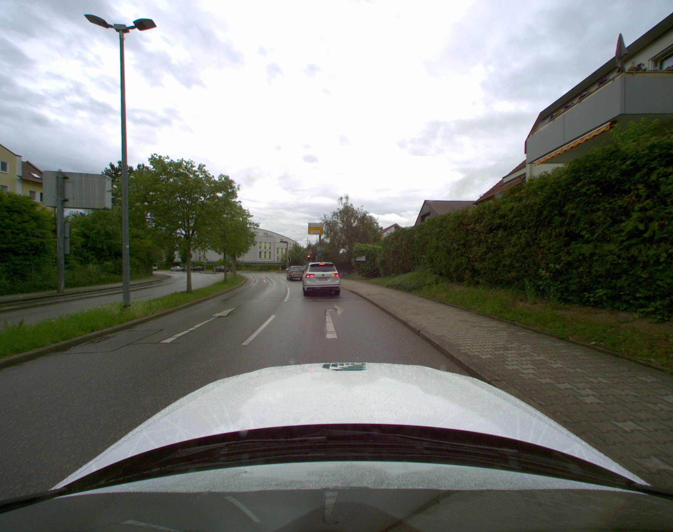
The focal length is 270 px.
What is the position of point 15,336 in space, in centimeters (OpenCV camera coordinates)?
(-590, 127, 501)

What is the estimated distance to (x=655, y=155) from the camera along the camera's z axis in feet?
12.6

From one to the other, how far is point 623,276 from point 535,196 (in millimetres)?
2414

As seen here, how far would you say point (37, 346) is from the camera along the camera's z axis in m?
5.00

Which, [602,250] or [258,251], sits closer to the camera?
[602,250]

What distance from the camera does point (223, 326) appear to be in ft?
22.1

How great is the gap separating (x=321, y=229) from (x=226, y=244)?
1804cm

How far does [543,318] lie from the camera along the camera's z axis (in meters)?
5.32

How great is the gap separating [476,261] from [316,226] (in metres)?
28.2

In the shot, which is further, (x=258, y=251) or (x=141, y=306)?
(x=258, y=251)

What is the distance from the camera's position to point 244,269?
70541 millimetres

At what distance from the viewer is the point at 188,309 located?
9597 millimetres

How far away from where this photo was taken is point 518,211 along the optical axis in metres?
6.54

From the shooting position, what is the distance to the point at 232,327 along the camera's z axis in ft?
21.7

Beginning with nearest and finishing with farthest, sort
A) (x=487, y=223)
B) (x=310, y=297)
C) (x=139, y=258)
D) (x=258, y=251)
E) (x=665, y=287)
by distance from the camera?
(x=665, y=287), (x=487, y=223), (x=310, y=297), (x=139, y=258), (x=258, y=251)

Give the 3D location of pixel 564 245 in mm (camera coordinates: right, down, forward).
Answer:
(4732, -423, 5444)

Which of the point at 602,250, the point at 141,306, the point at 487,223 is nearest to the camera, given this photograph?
the point at 602,250

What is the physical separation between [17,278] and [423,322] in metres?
21.9

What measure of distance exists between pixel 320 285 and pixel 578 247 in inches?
361

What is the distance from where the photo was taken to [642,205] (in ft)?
12.8

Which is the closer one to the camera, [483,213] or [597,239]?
[597,239]

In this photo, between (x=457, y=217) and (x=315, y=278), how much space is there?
21.3ft

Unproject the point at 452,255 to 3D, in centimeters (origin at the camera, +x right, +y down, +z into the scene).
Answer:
(436, -39, 993)
